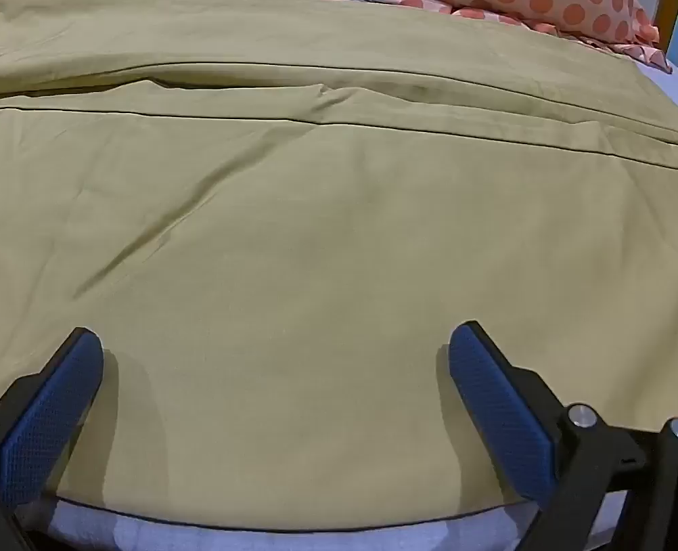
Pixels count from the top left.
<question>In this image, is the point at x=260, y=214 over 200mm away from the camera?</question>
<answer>No</answer>
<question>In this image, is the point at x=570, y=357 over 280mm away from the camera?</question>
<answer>No</answer>
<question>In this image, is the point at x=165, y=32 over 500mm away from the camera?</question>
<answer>No</answer>
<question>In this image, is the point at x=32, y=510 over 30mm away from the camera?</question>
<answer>Yes</answer>
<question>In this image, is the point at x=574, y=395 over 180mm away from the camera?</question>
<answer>No</answer>
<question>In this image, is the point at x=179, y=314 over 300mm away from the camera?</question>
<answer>No</answer>
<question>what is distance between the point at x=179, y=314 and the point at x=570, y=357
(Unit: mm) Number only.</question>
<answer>128</answer>
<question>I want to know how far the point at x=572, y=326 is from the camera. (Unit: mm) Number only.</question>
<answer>131</answer>
